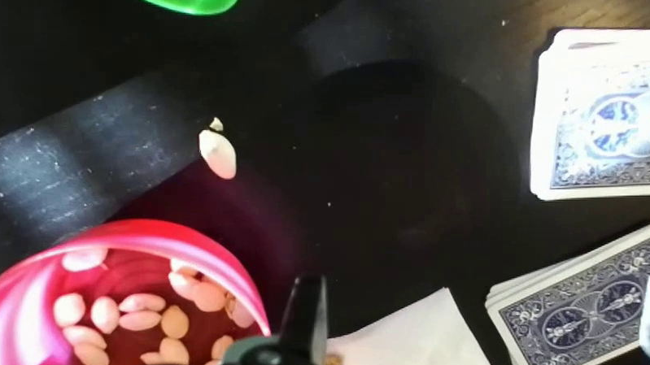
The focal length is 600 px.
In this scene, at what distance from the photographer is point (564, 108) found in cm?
24.1

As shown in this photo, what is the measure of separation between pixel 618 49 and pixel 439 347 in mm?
158

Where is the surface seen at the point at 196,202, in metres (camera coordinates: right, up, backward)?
(-0.055, -0.009, -0.262)

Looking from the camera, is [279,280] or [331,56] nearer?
[331,56]

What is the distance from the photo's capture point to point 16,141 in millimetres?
254

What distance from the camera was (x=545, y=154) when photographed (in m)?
0.249

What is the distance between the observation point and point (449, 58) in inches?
9.39

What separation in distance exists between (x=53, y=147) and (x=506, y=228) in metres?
0.195

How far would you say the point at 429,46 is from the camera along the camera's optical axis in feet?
0.778

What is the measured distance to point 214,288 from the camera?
273 millimetres

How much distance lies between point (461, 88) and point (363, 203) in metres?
0.064

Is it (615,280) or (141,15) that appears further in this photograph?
(615,280)

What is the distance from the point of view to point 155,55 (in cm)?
24.0

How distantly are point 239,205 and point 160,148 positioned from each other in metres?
0.040

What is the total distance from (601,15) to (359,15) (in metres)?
0.095

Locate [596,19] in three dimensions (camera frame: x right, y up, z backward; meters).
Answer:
(0.107, 0.064, -0.232)

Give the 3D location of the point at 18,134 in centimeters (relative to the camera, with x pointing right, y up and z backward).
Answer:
(-12.2, 1.9, -25.3)

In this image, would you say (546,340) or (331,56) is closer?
(331,56)

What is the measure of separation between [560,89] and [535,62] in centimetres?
1.5

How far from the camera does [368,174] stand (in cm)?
25.7

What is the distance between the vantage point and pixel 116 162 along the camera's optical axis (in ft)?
0.841
